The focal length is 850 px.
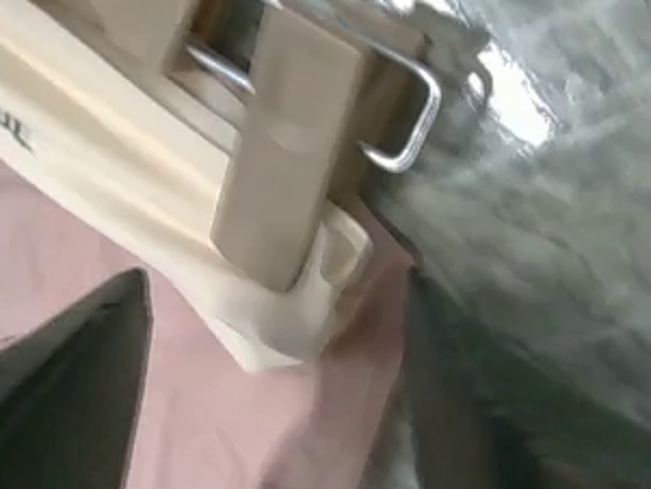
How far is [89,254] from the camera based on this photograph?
0.22 metres

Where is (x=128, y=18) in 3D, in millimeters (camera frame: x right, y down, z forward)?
(-40, -46, 169)

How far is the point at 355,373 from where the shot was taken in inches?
7.14

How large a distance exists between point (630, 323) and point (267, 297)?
0.07m

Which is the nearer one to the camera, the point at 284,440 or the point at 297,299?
the point at 297,299

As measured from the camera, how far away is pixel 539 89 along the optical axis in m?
0.15

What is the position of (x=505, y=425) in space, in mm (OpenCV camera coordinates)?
(18, 18, 86)

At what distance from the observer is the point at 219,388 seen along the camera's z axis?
20.4 cm

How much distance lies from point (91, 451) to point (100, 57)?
90mm

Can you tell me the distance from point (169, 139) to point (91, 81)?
23mm

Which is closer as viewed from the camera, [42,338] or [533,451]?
[533,451]

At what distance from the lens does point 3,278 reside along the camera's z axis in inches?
9.46

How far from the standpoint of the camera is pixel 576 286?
0.497 feet

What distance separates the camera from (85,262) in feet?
0.72

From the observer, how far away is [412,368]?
0.16 m

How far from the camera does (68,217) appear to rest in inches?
8.63

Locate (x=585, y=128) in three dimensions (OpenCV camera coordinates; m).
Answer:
(0.044, -0.020, 0.144)

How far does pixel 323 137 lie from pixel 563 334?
5.6cm

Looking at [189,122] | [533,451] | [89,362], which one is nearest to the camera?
[533,451]

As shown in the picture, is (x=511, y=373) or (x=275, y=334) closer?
(x=511, y=373)

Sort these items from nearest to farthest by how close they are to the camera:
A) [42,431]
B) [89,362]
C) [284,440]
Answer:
[42,431] < [89,362] < [284,440]
